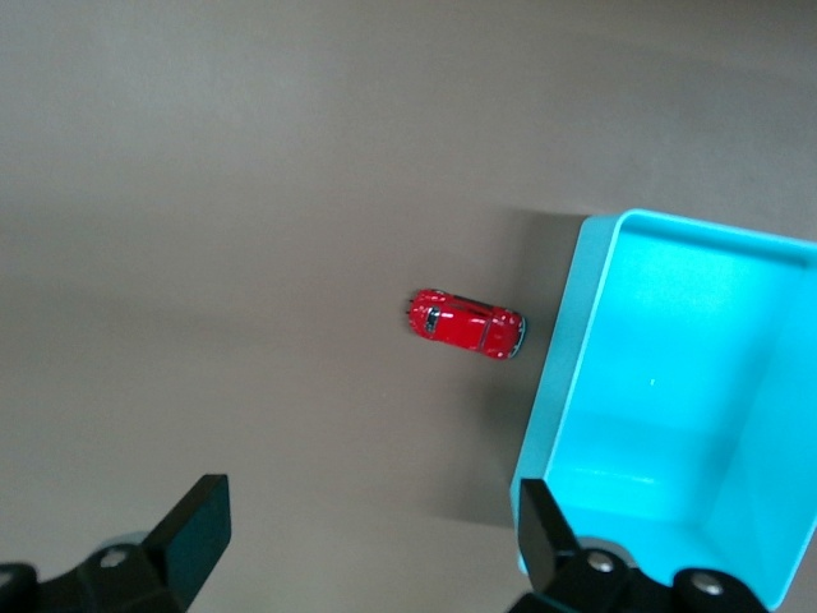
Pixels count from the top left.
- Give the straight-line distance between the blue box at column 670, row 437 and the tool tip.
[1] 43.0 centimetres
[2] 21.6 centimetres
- [1] 43.0 centimetres
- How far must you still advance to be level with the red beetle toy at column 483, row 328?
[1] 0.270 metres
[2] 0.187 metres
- [1] 0.270 metres
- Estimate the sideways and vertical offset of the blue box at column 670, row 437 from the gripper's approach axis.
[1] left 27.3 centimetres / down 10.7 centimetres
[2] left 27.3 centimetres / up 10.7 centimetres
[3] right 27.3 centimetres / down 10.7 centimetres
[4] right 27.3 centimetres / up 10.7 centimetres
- [3] right 27.3 centimetres / down 10.7 centimetres
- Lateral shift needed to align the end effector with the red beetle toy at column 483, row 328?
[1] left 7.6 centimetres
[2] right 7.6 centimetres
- [2] right 7.6 centimetres
